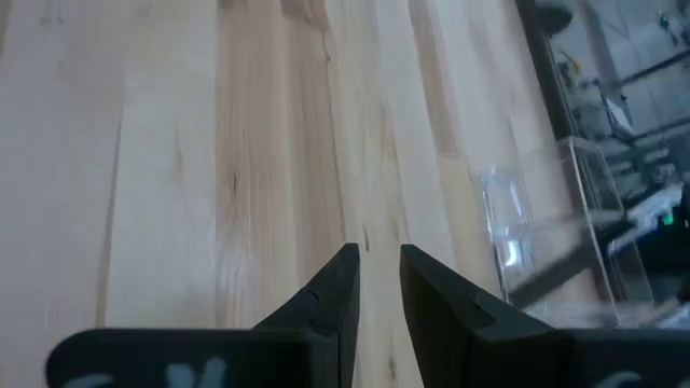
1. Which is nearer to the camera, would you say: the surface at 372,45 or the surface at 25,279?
The surface at 25,279.
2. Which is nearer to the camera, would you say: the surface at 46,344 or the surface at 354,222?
The surface at 46,344.
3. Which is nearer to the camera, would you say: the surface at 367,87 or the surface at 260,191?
The surface at 260,191.
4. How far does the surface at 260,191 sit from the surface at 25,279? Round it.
Approx. 4in.
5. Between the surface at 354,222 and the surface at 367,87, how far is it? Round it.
Approx. 4in.
